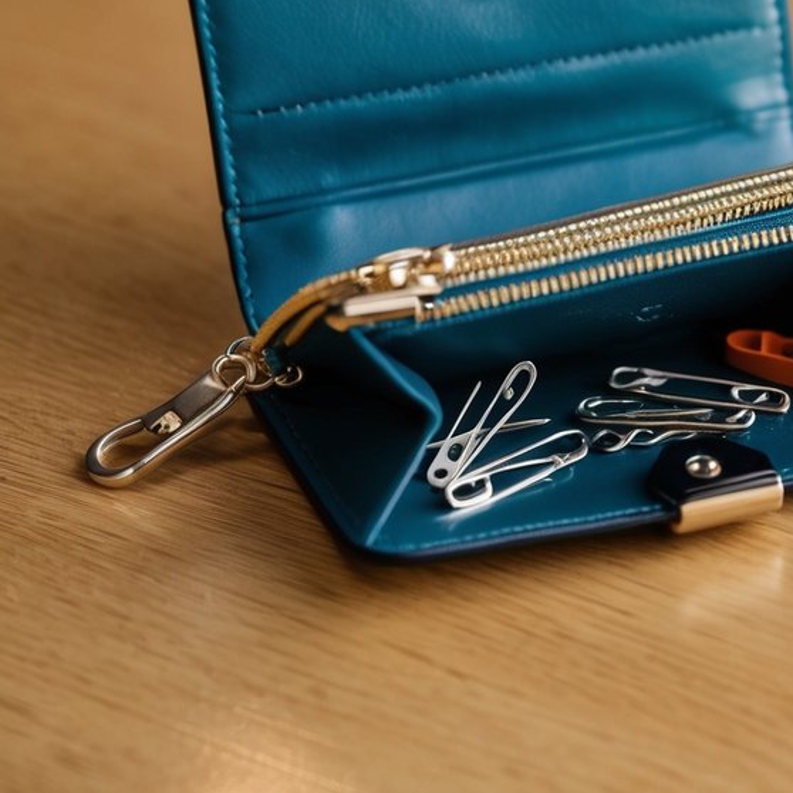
Input: Let me know the depth of the metal key clip at x=185, y=414. Report lengths in m.
Output: 0.551
Input: Along whichever side is longest, how long is the safety pin at x=736, y=392? Report lengths in m.
Output: 0.037
Input: Work out how long the metal key clip at x=185, y=414 is. Report lengths in m.
Output: 0.047
Input: If I'm looking through this camera, how far away is the safety pin at x=736, y=392? Report lengths in m.
Output: 0.557
